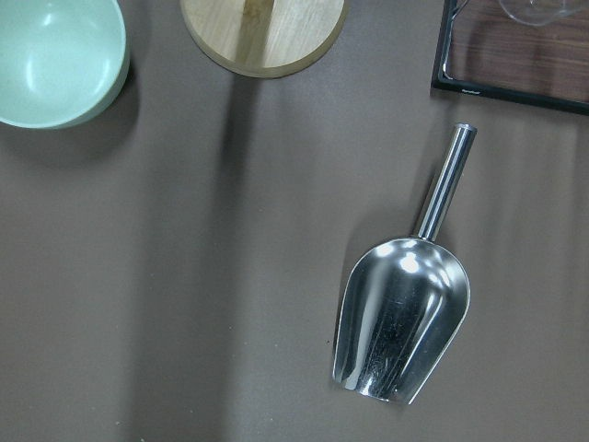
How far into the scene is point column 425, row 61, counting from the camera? That's 15.1 in.
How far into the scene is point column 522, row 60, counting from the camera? That's 14.9 in.
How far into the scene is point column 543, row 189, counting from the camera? That's 15.0 in.
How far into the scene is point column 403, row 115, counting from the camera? That's 15.0 in.
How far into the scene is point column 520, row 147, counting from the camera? That's 15.1 in.
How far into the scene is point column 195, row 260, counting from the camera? That's 14.8 in.
